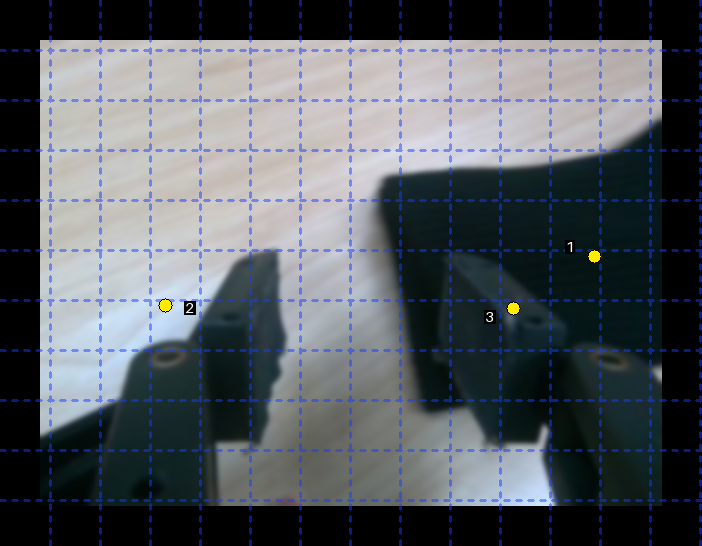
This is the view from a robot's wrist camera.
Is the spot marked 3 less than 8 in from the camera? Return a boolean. true
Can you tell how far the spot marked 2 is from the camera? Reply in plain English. 5.2 in.
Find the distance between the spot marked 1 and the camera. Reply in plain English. Somewhere near 5.7 in.
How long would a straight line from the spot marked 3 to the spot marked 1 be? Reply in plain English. About 3.4 in apart.
